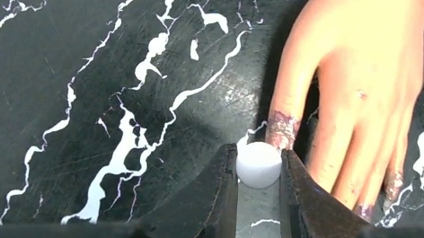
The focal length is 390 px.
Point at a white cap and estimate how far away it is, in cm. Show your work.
Pixel: (259, 164)
Edges: (259, 142), (259, 187)
Size in pixels = 187 − 142 = 45 px
True size ≈ 1.5 cm
Depth = focal length × true size ÷ size in pixels = 390 × 1.5 ÷ 45 = 13.0 cm
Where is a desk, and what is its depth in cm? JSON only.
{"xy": [70, 27], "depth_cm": 19.9}
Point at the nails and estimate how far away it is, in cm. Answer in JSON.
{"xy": [283, 127], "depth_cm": 20.2}
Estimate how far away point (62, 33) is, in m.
0.20
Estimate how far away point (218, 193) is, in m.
0.10
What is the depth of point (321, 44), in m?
0.20
